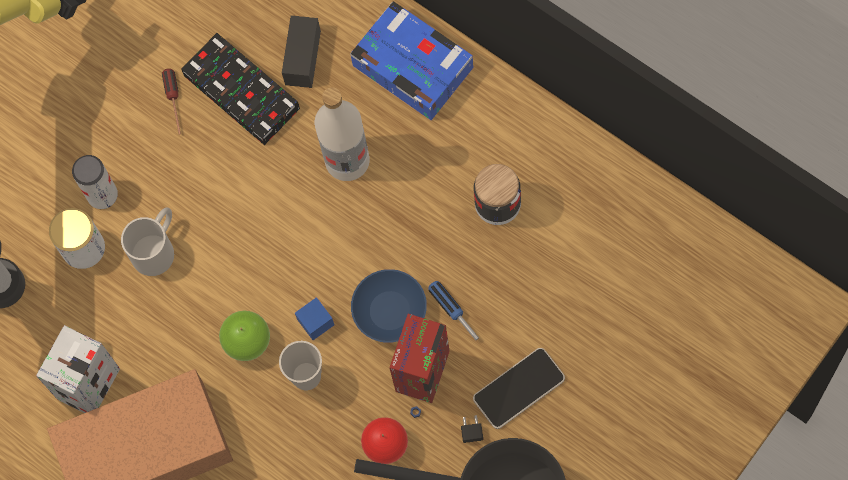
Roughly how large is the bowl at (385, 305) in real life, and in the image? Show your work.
True span ≈ 12.4 cm
Endpoints: (359, 329), (415, 279)
Span in the image = √((415 - 359)² + (329 - 279)²) = 75 px
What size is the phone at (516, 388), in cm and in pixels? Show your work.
True span ≈ 14.3 cm
Endpoints: (483, 413), (554, 362)
Span in the image = √((554 - 483)² + (413 - 362)²) = 87 px
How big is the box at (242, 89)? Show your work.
True span ≈ 19.9 cm
Endpoints: (198, 52), (283, 125)
Span in the image = √((283 - 198)² + (125 - 52)²) = 112 px
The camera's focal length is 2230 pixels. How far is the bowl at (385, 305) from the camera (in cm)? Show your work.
Distance from the camera = focal length × true span / span in the image = 2230 × 12.4 / 75 = 368.7 cm
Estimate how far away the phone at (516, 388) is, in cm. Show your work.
Distance from the camera = focal length × true span / span in the image = 2230 × 14.3 / 87 = 366.5 cm
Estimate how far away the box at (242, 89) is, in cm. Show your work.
Distance from the camera = focal length × true span / span in the image = 2230 × 19.9 / 112 = 396.2 cm
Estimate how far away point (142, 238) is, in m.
3.75
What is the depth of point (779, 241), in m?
3.70
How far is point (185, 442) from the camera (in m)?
3.55
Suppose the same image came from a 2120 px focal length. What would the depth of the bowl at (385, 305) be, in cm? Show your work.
Distance from the camera = focal length × true span / span in the image = 2120 × 12.4 / 75 = 350.5 cm
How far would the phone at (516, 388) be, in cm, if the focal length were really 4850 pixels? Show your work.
Distance from the camera = focal length × true span / span in the image = 4850 × 14.3 / 87 = 797.2 cm
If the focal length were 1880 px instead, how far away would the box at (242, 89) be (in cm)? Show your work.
Distance from the camera = focal length × true span / span in the image = 1880 × 19.9 / 112 = 334.0 cm
